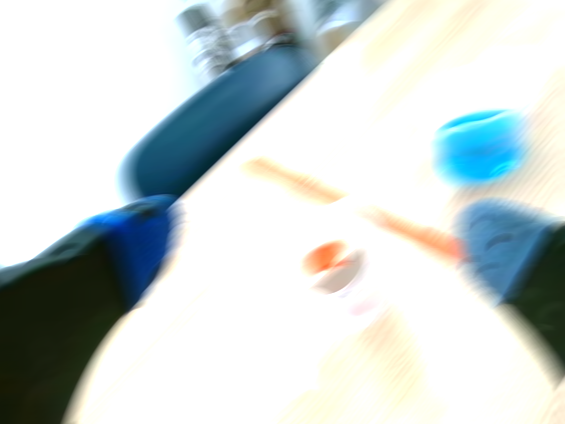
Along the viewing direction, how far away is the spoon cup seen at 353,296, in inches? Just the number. 10.2
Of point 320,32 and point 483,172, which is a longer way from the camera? point 320,32
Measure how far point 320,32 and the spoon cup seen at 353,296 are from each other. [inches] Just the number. 91.5
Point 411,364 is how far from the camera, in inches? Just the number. 10.9
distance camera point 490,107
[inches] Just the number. 14.4
